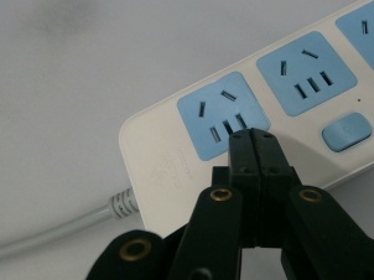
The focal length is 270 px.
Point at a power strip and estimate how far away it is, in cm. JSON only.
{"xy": [307, 100], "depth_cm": 11.5}
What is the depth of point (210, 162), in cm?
11.4
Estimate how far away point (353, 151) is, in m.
0.105
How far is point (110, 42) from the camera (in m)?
0.189
